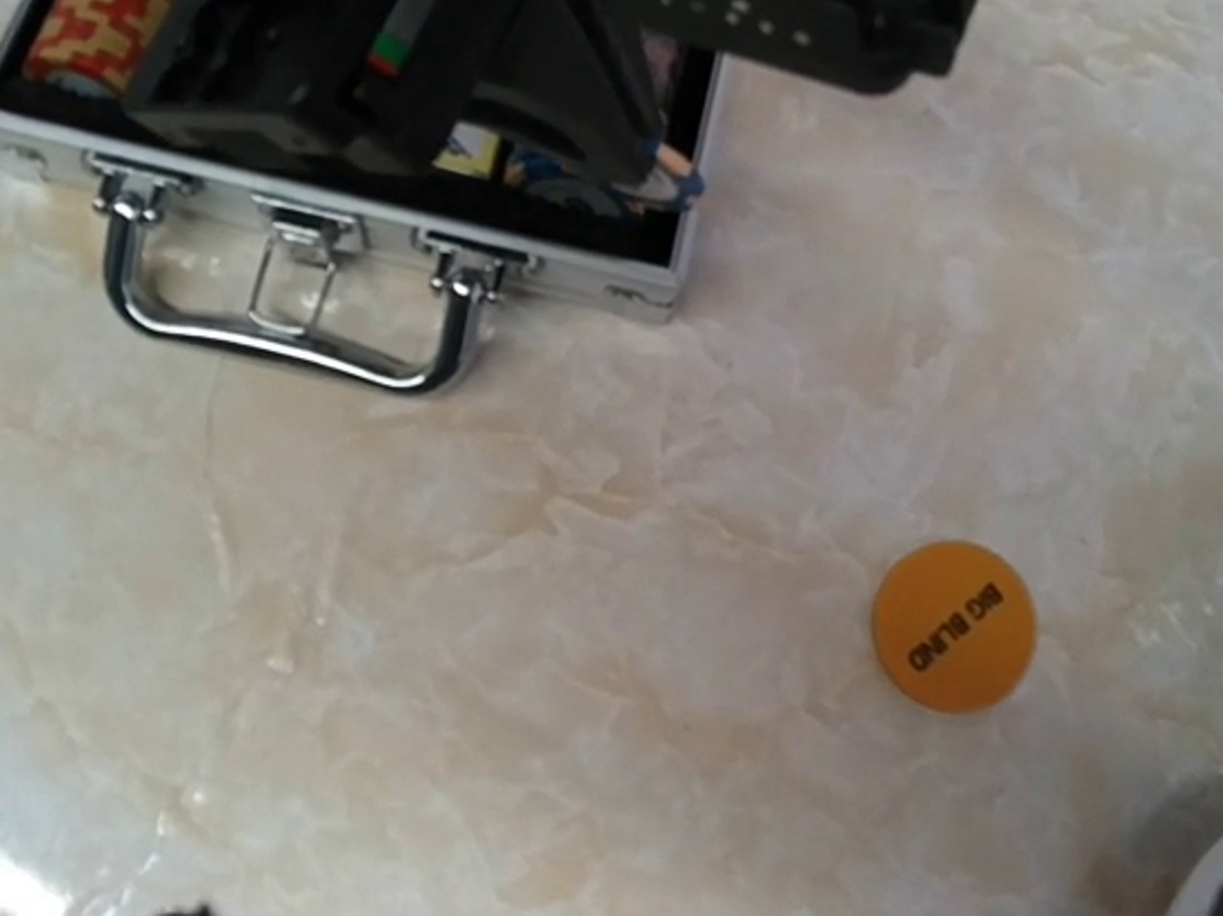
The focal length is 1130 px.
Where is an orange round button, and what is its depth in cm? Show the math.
Position in the image: (957, 621)
Edges: (955, 543), (955, 712)
Span in pixels = 712 − 543 = 169 px
Actual span ≈ 4.8 cm
Distance = focal length × actual span / span in pixels = 1130 × 4.8 / 169 = 32.1 cm
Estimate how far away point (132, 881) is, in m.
0.26
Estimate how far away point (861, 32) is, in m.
0.14
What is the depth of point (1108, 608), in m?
0.33
